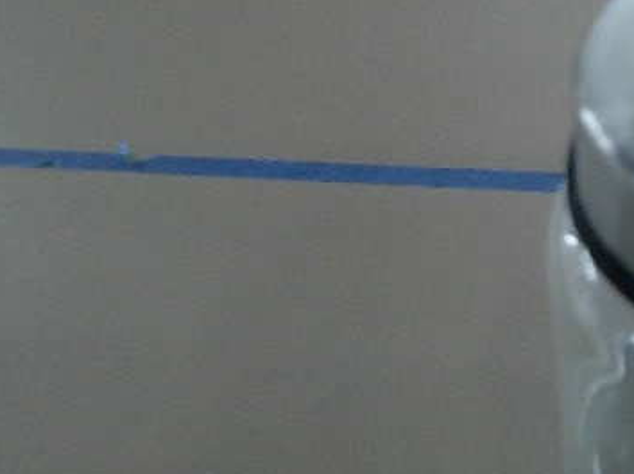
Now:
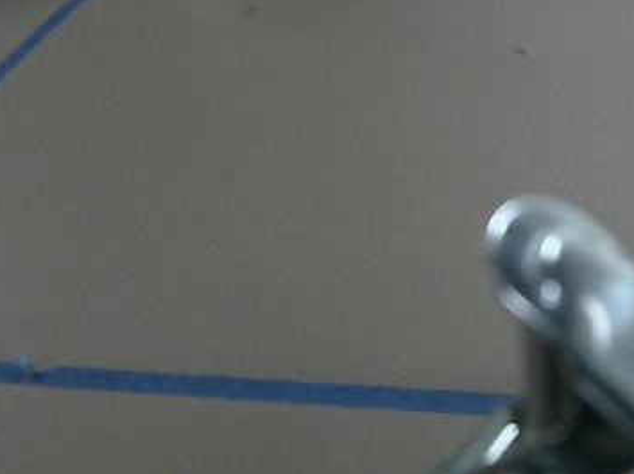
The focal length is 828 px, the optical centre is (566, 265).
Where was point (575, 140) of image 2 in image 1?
out of view
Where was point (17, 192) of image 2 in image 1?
[97, 3]
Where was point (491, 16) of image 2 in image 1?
out of view
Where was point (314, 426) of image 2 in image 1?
[409, 204]
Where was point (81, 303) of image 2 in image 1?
[173, 100]
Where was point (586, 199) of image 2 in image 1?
out of view
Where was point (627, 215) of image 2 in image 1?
out of view
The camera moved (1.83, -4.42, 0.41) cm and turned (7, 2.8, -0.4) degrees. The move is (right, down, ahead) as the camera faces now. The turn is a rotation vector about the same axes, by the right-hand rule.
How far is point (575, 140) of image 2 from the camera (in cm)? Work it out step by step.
In image 1: out of view, so can't triangulate
Estimated depth ≈ 42.2 cm
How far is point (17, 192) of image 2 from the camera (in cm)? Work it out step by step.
In image 1: (97, 3)
Lens distortion: small
With the camera's turn undone = (97, 3) rotated by (-7, -2.8, 0.4) degrees = (59, 101)
Disparity in y = 101 - 192 = -91 px
Pixels from centre = 101 - 265 = -164 px
Depth = (focal length · move down - pixels from centre · move ahead) / disparity = (828 · (-4.42) - (-164) · 0.41) / (-91) = (-3659.76 - (-67.24)) / (-91) = -3592.52 / (-91) = 39.5 cm
